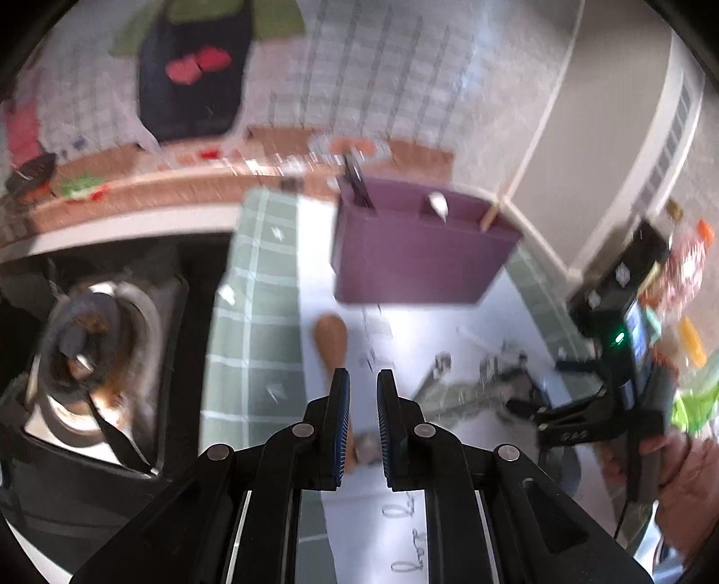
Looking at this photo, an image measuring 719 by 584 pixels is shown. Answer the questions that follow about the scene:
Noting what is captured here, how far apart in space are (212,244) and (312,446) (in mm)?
296

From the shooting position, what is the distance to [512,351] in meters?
0.287

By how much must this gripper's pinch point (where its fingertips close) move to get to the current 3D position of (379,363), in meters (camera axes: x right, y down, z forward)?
(0.017, 0.020, 0.116)

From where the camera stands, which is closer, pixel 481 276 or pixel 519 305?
pixel 481 276

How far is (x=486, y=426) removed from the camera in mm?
221

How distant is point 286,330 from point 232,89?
30.9 cm

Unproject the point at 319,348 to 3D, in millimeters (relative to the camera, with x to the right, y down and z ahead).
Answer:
(-37, 40, 242)

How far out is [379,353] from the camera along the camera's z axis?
0.253 meters

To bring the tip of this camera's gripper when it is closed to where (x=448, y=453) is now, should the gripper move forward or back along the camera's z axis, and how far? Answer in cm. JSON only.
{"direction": "back", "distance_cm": 6.4}

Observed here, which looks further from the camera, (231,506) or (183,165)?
(183,165)

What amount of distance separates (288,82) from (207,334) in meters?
0.310

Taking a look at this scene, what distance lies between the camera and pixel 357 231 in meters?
0.214

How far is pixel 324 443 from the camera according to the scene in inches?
2.88

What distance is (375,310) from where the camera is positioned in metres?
0.284

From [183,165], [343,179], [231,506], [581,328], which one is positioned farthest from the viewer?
[581,328]

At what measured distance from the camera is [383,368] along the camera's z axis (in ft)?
0.802

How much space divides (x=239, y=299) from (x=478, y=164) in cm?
41.9

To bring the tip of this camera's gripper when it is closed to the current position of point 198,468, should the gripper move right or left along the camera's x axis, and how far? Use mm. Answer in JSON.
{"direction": "left", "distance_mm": 43}

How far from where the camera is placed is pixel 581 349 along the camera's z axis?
297mm

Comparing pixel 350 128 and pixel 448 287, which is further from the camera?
pixel 350 128

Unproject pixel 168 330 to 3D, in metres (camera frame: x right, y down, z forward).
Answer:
(-0.173, 0.025, 0.204)

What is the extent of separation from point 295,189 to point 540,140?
1.422ft

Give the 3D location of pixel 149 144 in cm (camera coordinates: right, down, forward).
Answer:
(-29.9, -22.5, 25.5)

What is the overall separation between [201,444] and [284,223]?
27.0 cm

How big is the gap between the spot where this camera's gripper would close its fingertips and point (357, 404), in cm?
9.8

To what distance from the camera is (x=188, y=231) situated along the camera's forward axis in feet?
0.989

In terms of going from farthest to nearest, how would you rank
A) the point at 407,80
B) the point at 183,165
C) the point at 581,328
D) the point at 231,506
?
the point at 581,328 > the point at 183,165 > the point at 407,80 > the point at 231,506
